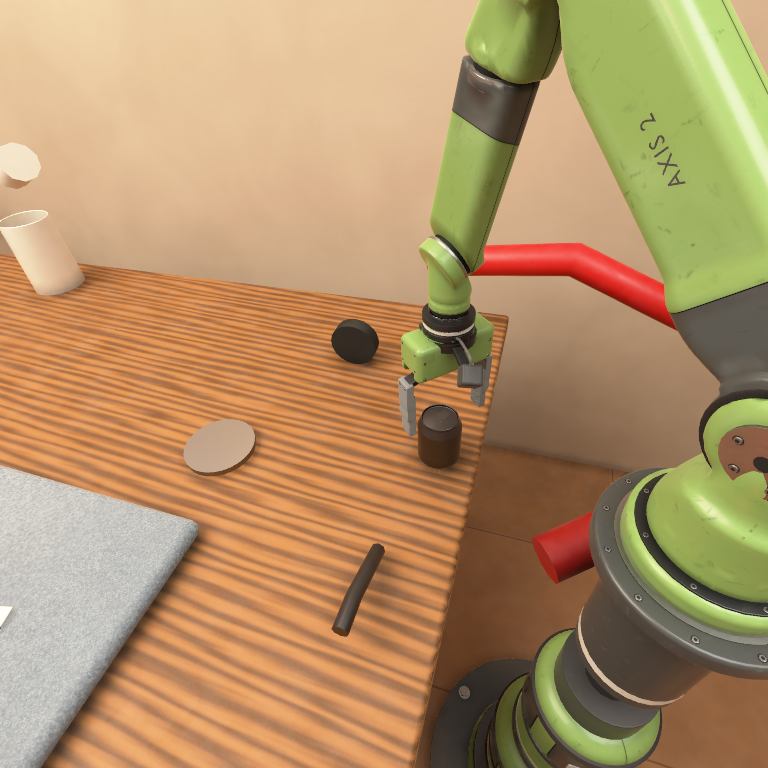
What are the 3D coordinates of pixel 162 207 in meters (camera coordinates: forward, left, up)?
(1.437, 0.689, 0.549)

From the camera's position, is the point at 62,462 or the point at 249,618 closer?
the point at 249,618

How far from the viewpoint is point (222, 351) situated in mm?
977

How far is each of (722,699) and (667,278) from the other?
1272 mm

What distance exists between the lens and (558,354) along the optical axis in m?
1.34

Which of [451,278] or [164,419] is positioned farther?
[164,419]

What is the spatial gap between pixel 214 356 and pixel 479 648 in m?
0.97

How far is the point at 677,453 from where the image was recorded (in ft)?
4.72

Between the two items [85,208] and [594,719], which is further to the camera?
[85,208]

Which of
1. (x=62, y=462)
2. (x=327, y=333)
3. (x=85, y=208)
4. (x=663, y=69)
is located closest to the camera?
(x=663, y=69)

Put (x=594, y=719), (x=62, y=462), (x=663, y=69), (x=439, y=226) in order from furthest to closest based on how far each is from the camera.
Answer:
(x=62, y=462)
(x=594, y=719)
(x=439, y=226)
(x=663, y=69)

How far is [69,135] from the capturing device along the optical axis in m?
1.37

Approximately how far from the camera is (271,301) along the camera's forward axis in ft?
3.67

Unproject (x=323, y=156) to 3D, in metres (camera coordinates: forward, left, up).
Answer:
(1.176, 0.154, 0.579)

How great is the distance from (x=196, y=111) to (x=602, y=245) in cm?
108.4

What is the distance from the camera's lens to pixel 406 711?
1.584 feet

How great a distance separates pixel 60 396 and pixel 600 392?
1.36 m

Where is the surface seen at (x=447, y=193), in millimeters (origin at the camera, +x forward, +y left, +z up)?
(435, -60, 179)

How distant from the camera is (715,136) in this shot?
0.23 meters

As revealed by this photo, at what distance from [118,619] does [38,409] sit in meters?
0.53

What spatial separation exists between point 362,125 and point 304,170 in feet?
0.67

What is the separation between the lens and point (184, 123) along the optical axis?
1.23m

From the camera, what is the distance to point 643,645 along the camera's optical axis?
39.5 centimetres
